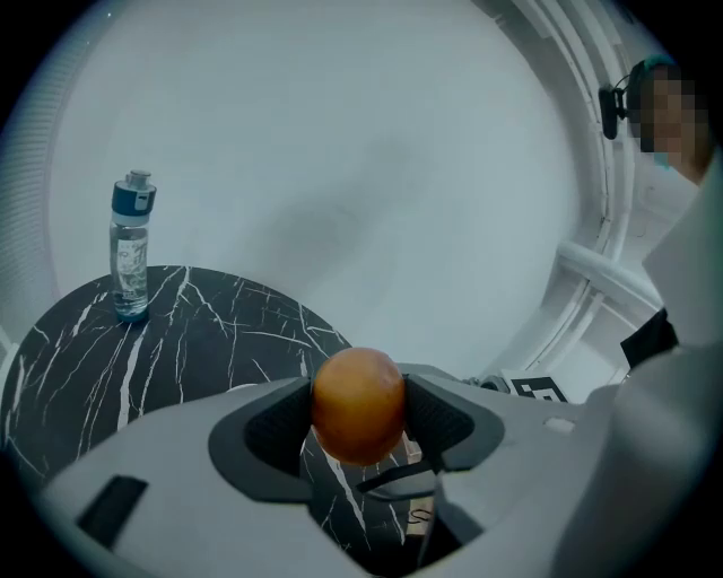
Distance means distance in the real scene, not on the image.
The distance from point (295, 160) to point (282, 234) is 0.243 m.
Point (293, 285) appears at a camera distance of 0.612 m.
From the lens, point (242, 314) is about 0.380 m away.
The distance from the camera to point (451, 335) is 0.937 m.
Point (282, 234) has a depth from the camera of 0.537 m.
